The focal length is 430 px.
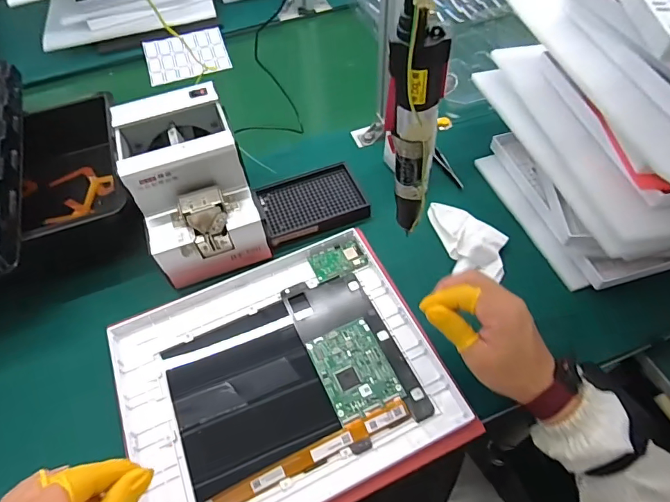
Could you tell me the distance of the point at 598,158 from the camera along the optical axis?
45.6 centimetres

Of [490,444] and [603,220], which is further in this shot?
[490,444]

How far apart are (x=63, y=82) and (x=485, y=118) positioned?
2.437 feet

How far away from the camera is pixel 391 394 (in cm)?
42.4

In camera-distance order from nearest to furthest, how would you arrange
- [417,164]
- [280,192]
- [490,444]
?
[417,164] < [280,192] < [490,444]

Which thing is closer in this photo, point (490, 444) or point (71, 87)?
point (71, 87)

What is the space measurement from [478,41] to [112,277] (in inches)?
30.44

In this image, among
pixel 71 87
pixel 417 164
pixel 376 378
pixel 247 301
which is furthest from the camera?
pixel 71 87

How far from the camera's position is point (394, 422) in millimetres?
414

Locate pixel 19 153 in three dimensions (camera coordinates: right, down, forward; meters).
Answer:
(-0.410, -0.127, 0.562)

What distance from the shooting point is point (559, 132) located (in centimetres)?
48.6

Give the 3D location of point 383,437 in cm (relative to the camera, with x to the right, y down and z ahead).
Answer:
(4.6, 17.7, 41.0)

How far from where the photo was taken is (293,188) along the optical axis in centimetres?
59.0

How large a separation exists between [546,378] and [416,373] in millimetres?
125

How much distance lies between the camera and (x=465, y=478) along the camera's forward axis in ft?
1.787

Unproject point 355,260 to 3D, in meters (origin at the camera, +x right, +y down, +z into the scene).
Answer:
(0.025, 0.011, 0.519)

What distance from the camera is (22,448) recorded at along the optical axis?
22.47 inches

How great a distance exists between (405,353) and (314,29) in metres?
0.750

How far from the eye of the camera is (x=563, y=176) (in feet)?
1.527

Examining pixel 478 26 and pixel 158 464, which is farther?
pixel 478 26

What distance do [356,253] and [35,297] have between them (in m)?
0.513

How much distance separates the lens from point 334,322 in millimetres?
479

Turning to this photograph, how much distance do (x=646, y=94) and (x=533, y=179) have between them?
17.4 centimetres
